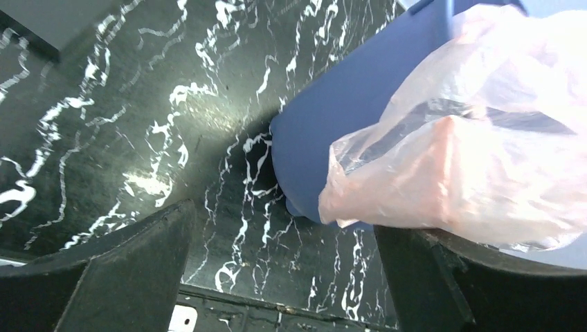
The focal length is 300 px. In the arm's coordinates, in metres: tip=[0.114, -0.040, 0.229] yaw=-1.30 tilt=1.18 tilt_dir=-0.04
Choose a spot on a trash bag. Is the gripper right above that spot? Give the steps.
Trash bag: at (465, 164)
Going straight down, the gripper lands at: (164, 217)
Error right in the image ~ 0.019 m
Error up in the image ~ 0.009 m
Image right, in the arm's axes = (cos(yaw), sin(yaw)) = (cos(-1.30), sin(-1.30)) = (0.267, -0.964)
Image up, in the arm's axes = (-sin(yaw), cos(yaw)) = (0.964, 0.267)
Move = error right * image right + error up * image up = 0.019 * (0.267, -0.964) + 0.009 * (0.964, 0.267) = (0.014, -0.016) m
New position = tip + move = (0.114, -0.040) + (0.014, -0.016) = (0.128, -0.056) m
Distance to move = sqrt(0.014**2 + (-0.016)**2) = 0.021 m
Lined up (within 0.02 m)? 0.021 >= 0.02, so no
